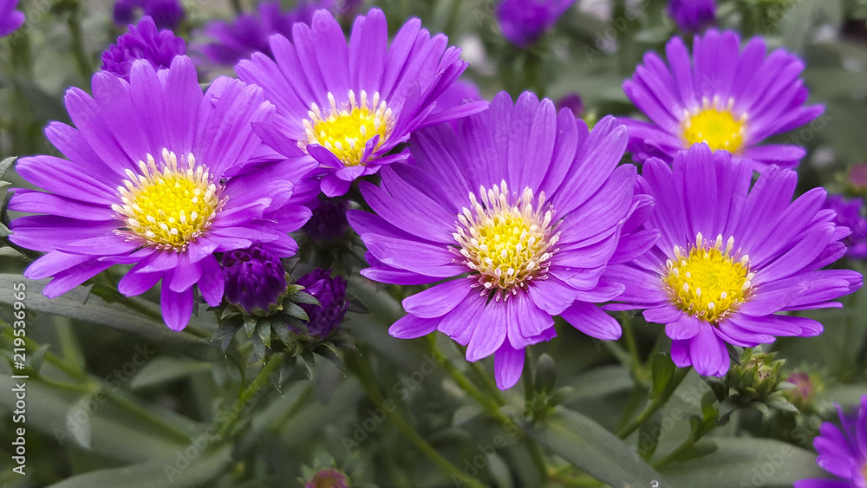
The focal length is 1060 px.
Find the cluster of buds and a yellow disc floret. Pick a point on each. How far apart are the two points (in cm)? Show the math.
Cluster of buds: pixel (282, 309), depth ≈ 11.5 cm
Yellow disc floret: pixel (505, 239), depth ≈ 12.7 cm
Gap in the image plane ≈ 2.6 cm
Depth gap = 12.7 - 11.5 = 1.2 cm
Total distance = √(gap in the image plane² + depth gap²) = √(2.6² + 1.2²) = 2.9 cm
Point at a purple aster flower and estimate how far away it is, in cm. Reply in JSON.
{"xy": [154, 186], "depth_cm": 12.6}
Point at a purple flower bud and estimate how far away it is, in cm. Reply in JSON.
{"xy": [142, 48], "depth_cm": 12.3}
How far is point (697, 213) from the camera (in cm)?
12.4
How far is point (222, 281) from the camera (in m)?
0.111
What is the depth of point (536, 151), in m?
0.123
